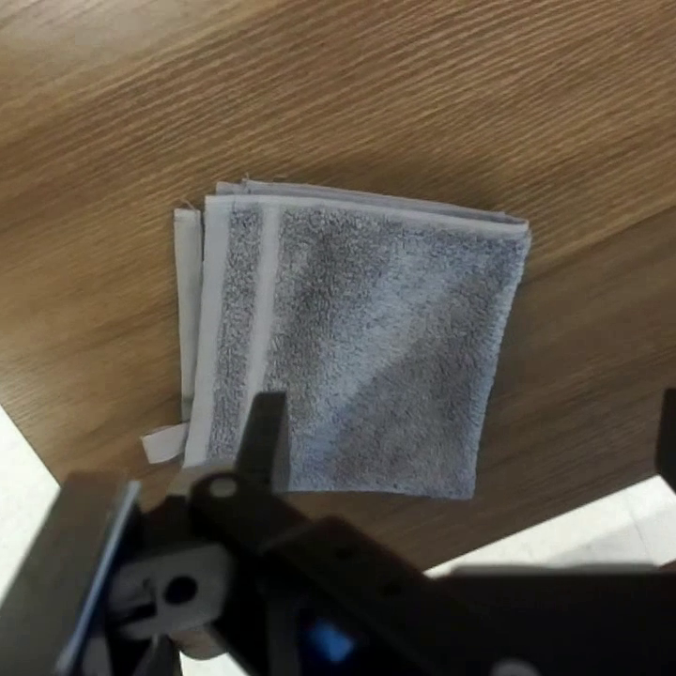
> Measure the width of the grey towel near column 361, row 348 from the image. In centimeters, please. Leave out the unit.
16.9
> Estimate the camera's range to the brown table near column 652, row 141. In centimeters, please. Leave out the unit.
36.3
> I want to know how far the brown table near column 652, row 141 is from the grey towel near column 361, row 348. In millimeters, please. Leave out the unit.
190
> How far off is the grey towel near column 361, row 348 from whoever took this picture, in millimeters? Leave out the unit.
391
